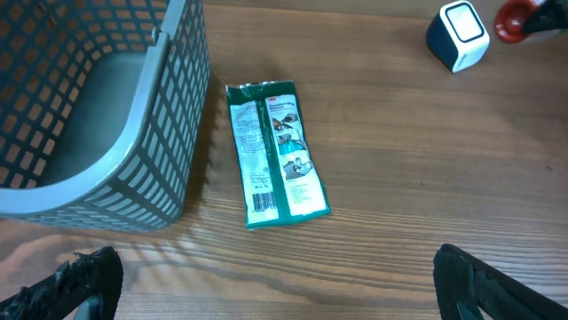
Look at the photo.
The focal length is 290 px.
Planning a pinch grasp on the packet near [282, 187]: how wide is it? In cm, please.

12.3 cm.

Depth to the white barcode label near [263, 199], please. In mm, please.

472 mm.

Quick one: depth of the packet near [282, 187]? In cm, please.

48.4 cm.

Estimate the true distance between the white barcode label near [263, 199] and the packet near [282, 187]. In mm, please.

39 mm.

